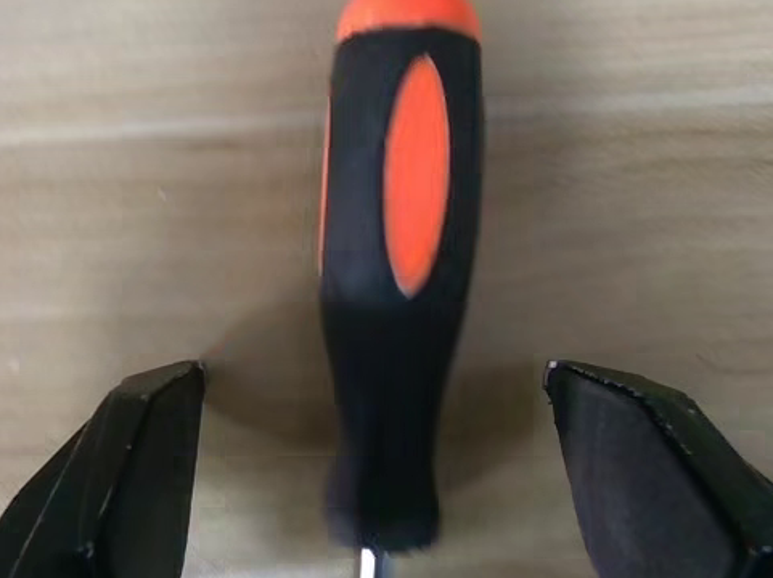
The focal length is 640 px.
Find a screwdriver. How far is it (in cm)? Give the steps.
Position in the image: (404, 130)
Opposite edges: (324, 329), (456, 338)
Span in pixels = sqrt((456 - 324)**2 + (338 - 329)**2) = 132 px
Physical span ~ 2.0 cm
Depth = focal length * physical span / span in pixels = 640 * 2.0 / 132 = 9.7 cm
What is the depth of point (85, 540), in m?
0.063
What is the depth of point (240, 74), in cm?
11.0
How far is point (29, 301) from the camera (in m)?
0.111
